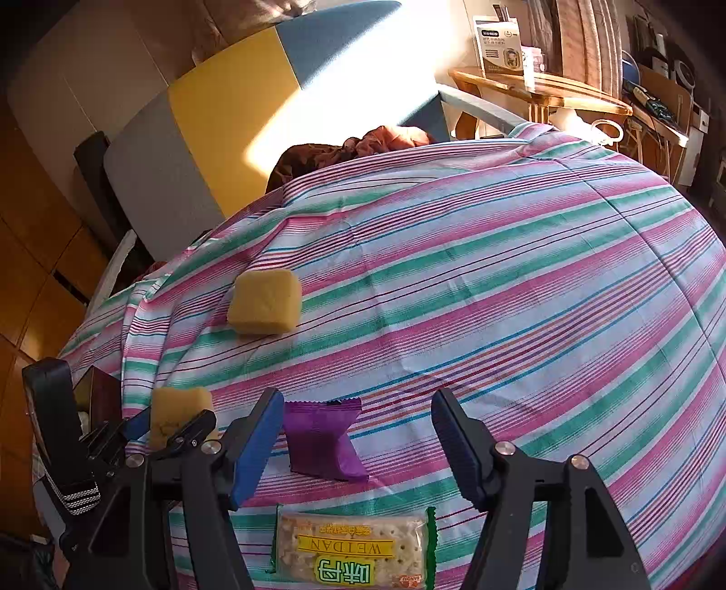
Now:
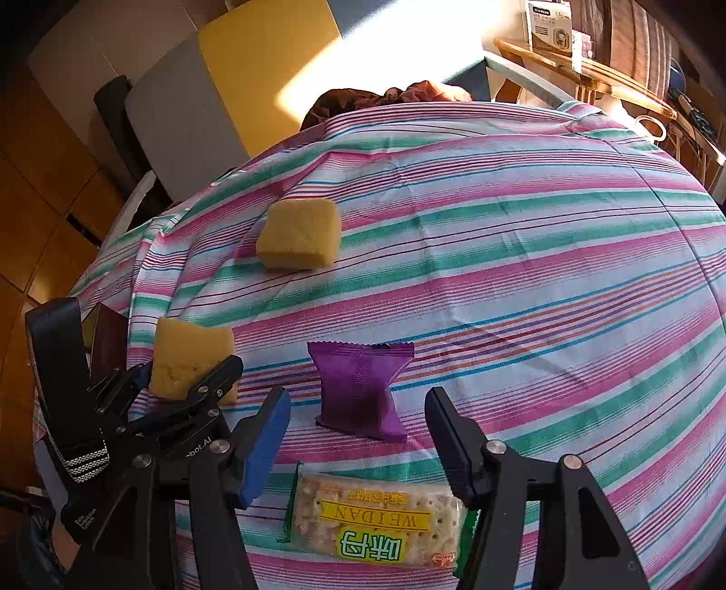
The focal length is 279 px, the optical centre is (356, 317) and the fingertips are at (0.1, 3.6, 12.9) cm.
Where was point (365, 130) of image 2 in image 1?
[320, 193]
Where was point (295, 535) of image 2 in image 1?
[280, 566]
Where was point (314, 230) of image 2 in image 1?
[275, 301]
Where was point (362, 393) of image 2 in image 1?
[320, 443]
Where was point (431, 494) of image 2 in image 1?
[392, 524]
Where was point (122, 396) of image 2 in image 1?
[111, 446]
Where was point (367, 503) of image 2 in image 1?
[336, 535]
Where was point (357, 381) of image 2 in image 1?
[314, 434]
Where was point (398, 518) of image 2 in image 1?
[364, 547]
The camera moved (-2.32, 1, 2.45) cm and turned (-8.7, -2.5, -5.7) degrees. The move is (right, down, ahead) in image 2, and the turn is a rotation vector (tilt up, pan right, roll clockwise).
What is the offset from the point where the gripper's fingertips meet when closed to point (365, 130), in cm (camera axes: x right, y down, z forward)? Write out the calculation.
Same point in image 1: (320, 193)
Lens distortion: too large to triangulate
Estimated depth: about 25.0 cm
Right of the camera: about 1.0 cm
Down from the camera: about -20.0 cm
Offset = (right, down, depth) - fingertips = (1.0, -20.0, 25.0) - (0.1, 3.6, 12.9) = (0.9, -23.6, 12.1) cm
If I closed now, would that point be between the fingertips? no
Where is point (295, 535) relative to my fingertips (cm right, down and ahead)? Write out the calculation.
Same point in image 1: (280, 566)
Lens distortion: too large to triangulate
Estimated depth: about 12.1 cm
Right of the camera: about -3.5 cm
Down from the camera: about 12.5 cm
Offset = (right, down, depth) - fingertips = (-3.5, 12.5, 12.1) - (0.1, 3.6, 12.9) = (-3.6, 8.9, -0.8) cm
If I closed now, would that point be between the fingertips? no
